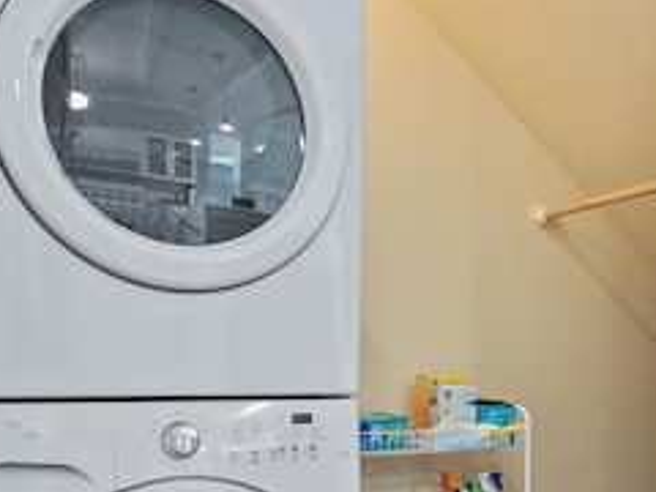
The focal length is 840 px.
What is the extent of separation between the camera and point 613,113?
2.37 m

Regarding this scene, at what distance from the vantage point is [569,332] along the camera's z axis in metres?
2.69

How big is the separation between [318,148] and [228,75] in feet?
0.63

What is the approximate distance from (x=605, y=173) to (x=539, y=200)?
223mm

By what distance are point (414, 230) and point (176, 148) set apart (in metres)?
1.16

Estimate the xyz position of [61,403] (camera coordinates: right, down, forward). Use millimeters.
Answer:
(-396, 244, 1309)

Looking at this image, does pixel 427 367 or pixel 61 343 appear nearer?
pixel 61 343

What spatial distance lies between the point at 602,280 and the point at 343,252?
1567 mm

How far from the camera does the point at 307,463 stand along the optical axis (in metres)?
1.42

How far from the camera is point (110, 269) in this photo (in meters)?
1.34

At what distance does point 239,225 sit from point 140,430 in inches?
15.0

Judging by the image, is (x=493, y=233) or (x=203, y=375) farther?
(x=493, y=233)

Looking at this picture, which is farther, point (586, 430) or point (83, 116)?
point (586, 430)

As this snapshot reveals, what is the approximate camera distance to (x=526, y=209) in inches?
105

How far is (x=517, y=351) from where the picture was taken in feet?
8.54

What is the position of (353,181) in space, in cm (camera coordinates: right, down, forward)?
(5, -11, 153)

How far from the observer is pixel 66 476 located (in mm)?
1279

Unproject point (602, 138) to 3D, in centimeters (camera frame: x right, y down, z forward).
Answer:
(83, -32, 248)

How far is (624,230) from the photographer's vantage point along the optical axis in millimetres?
2769

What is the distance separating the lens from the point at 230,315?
4.63ft

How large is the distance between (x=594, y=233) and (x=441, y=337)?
0.69 metres
